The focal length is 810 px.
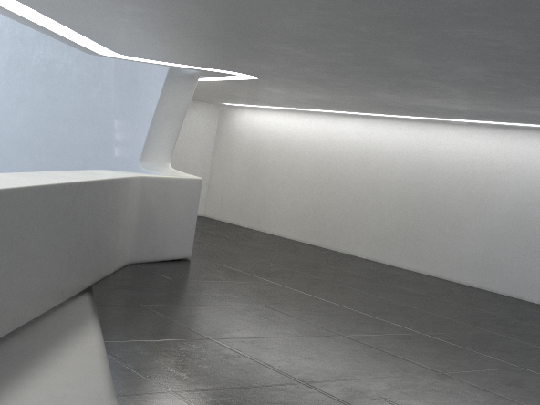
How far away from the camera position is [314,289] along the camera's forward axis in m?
15.6

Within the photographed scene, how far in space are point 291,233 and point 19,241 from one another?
1598 cm

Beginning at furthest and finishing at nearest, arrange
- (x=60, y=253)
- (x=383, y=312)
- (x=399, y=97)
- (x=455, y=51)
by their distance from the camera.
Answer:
(x=399, y=97) → (x=383, y=312) → (x=60, y=253) → (x=455, y=51)

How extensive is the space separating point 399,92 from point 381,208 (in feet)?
24.0

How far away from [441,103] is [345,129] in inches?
285

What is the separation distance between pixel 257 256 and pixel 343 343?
26.1ft

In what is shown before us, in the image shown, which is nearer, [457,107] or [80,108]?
[457,107]

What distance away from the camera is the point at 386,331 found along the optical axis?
12.6 m

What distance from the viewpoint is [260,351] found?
33.0 ft

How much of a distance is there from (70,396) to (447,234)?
14322 mm

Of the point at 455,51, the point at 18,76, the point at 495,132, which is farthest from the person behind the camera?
the point at 18,76

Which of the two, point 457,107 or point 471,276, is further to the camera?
point 471,276

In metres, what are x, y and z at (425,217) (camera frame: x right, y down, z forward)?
(3.90, 0.36, 20.93)

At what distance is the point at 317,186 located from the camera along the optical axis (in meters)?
23.8

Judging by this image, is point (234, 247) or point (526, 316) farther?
point (234, 247)

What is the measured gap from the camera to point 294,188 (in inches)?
965

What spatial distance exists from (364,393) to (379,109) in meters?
11.6

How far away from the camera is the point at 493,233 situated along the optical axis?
19.5 meters

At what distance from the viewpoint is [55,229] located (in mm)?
10118

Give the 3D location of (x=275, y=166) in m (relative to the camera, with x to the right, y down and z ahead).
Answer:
(0.18, -1.12, 25.16)

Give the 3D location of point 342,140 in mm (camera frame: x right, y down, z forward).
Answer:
(2045, -1755, 23172)

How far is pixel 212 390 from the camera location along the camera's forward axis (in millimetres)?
8152

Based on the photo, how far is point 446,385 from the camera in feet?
32.7
